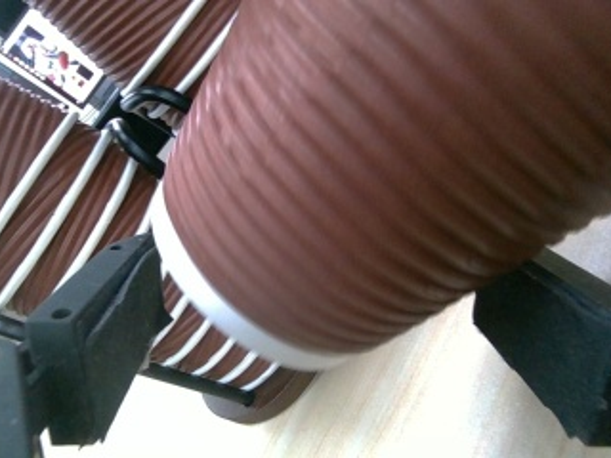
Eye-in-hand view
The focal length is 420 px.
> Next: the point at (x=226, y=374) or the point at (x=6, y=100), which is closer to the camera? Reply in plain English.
Of the point at (x=226, y=374) and the point at (x=6, y=100), the camera is closer to the point at (x=6, y=100).
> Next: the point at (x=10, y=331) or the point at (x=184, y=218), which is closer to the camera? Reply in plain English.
Of the point at (x=10, y=331) and the point at (x=184, y=218), the camera is closer to the point at (x=184, y=218).
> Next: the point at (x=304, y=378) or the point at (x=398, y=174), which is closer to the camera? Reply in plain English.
Of the point at (x=304, y=378) and the point at (x=398, y=174), the camera is closer to the point at (x=398, y=174).
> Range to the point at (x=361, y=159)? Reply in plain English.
By my estimate, the point at (x=361, y=159) is 6.2 centimeters from the camera.
